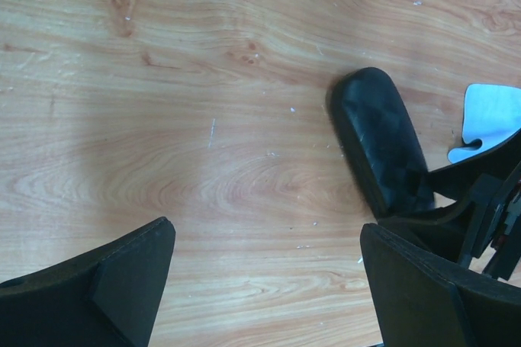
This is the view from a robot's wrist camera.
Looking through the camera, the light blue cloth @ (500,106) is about 38.4 cm away.
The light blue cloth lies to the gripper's right.
